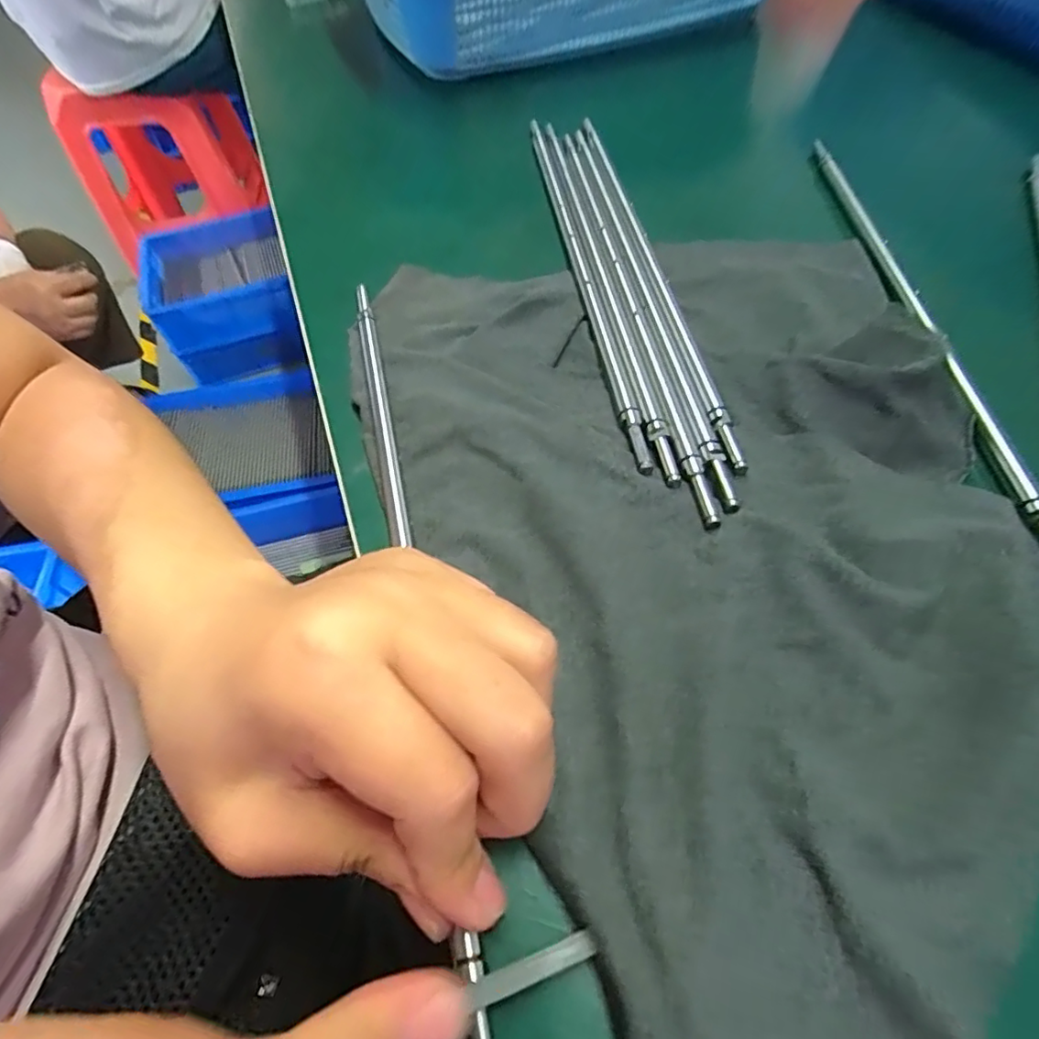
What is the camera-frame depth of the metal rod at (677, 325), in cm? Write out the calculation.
Opposite edges: (581, 127), (742, 475)
Physical size parallel to the image plane ≈ 17.9 cm
Apparent size = √((742 - 581)² + (475 - 127)²) = 383 px
Focal length ≈ 580 px
Depth = focal length · physical size / apparent size = 580 · 17.9 / 383 = 27.1 cm
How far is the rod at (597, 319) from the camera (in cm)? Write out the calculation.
Opposite edges: (537, 122), (651, 475)
Physical size parallel to the image plane ≈ 17.6 cm
Apparent size = √((651 - 537)² + (475 - 122)²) = 371 px
Depth = focal length · physical size / apparent size = 580 · 17.6 / 371 = 27.5 cm
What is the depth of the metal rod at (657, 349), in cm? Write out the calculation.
Opposite edges: (567, 134), (716, 527)
Physical size parallel to the image plane ≈ 19.1 cm
Apparent size = √((716 - 567)² + (527 - 134)²) = 420 px
Depth = focal length · physical size / apparent size = 580 · 19.1 / 420 = 26.4 cm
